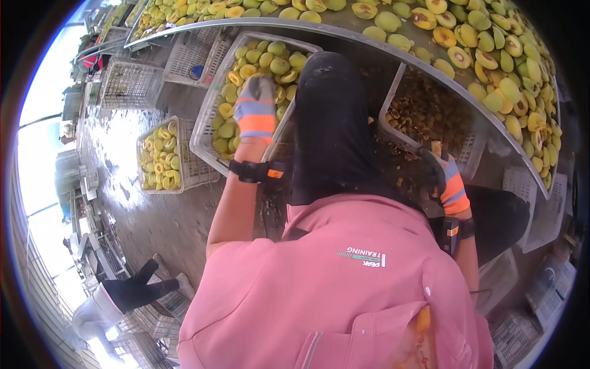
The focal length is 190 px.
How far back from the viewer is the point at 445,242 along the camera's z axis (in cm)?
27.3

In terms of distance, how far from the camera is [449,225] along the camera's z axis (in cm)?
25.9

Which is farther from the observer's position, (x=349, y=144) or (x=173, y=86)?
(x=173, y=86)

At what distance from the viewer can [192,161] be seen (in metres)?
0.813

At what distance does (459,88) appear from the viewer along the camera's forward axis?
0.228m

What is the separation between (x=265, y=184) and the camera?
3.099 feet

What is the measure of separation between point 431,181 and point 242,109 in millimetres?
394

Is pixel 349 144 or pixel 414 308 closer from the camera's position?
pixel 414 308

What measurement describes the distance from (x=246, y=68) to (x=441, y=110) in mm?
703

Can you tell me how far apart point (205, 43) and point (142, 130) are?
110.3cm

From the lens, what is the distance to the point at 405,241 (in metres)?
0.208

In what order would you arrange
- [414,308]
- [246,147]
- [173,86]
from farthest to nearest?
1. [173,86]
2. [246,147]
3. [414,308]

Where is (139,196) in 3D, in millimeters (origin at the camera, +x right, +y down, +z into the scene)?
(-1701, 16, 1475)

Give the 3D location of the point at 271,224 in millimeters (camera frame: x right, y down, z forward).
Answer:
(-144, 148, 959)

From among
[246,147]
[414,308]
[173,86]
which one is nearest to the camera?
[414,308]

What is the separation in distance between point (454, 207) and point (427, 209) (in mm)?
552

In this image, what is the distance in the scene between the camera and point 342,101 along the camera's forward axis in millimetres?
299

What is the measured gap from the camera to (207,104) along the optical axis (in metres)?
0.636

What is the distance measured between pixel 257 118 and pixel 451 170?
1.232 ft

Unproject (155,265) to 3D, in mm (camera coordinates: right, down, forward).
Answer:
(-1536, 749, 1473)

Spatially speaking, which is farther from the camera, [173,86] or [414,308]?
[173,86]

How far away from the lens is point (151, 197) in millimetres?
1356

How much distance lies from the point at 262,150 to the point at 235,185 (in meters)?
0.078
